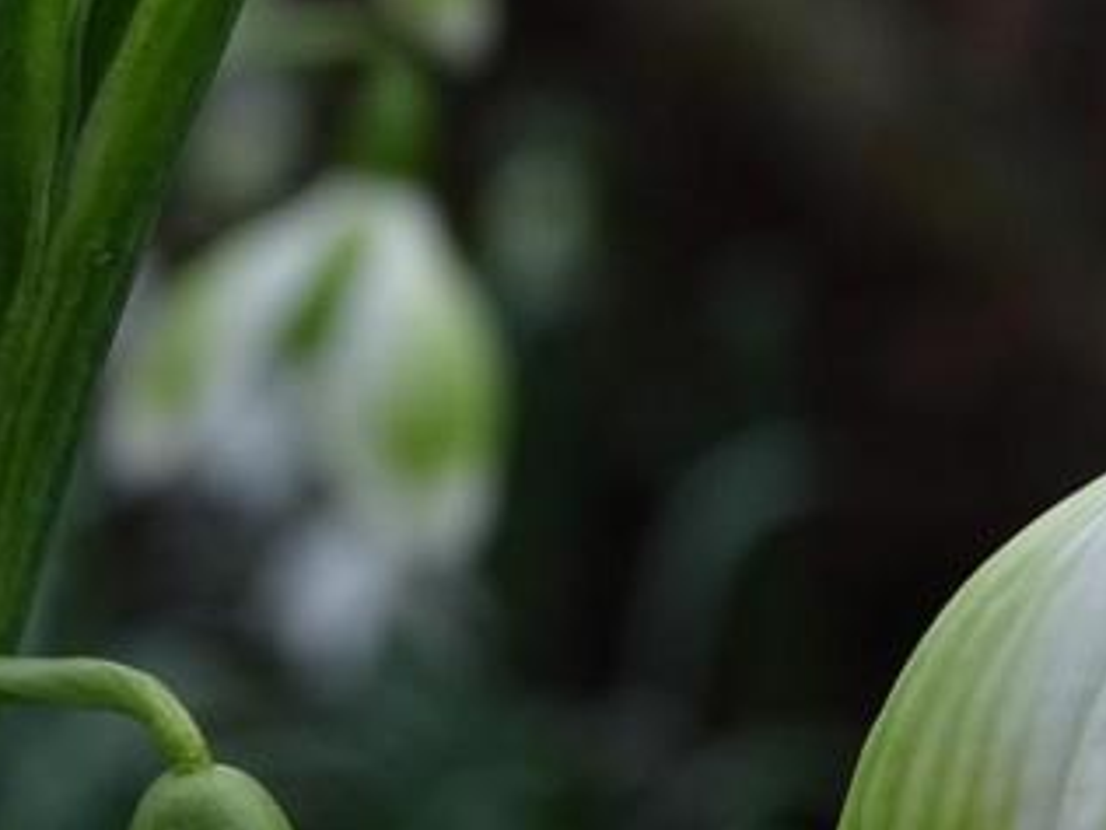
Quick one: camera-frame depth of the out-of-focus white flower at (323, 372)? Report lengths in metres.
0.399
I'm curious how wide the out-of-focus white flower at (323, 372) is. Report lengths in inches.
0.9
